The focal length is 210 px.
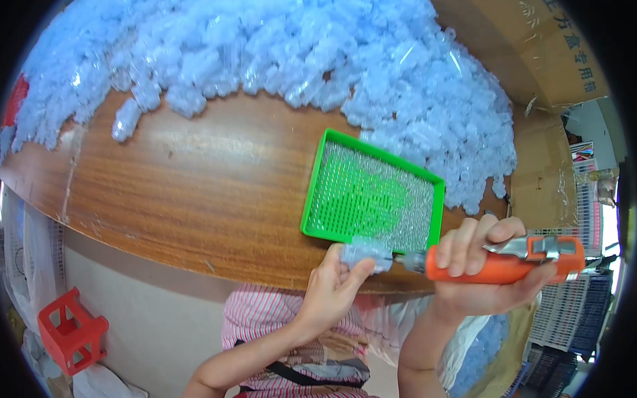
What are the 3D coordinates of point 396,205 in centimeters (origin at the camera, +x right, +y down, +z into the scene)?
(13.1, 0.9, 33.4)

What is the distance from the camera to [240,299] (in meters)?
0.353

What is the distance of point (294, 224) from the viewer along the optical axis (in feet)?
0.968

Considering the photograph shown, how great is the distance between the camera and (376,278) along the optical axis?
0.327 m

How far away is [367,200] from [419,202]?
11.0 centimetres

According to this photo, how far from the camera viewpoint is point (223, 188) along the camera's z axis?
27.1 centimetres

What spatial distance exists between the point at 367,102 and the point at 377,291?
12.74 inches

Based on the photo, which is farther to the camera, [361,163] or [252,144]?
[361,163]

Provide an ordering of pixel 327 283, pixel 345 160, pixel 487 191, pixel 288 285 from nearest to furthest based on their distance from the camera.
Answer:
pixel 327 283, pixel 288 285, pixel 345 160, pixel 487 191

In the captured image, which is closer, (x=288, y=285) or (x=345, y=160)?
(x=288, y=285)

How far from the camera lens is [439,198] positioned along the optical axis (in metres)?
0.346

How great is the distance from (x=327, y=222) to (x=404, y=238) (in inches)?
5.47

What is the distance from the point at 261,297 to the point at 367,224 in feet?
0.735

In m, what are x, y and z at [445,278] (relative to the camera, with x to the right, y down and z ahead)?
(0.109, 0.067, 0.147)

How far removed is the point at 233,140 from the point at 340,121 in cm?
17.4

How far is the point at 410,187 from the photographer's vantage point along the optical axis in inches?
13.66

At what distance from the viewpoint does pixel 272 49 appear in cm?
25.6

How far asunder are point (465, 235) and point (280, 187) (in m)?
0.239

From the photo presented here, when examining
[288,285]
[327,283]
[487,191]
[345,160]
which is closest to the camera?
[327,283]

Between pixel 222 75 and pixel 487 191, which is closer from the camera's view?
pixel 222 75

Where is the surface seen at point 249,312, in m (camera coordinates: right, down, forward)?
(-0.126, 0.211, 0.335)

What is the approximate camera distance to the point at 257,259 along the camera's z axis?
10.82 inches

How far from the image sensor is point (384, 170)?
33.4 centimetres
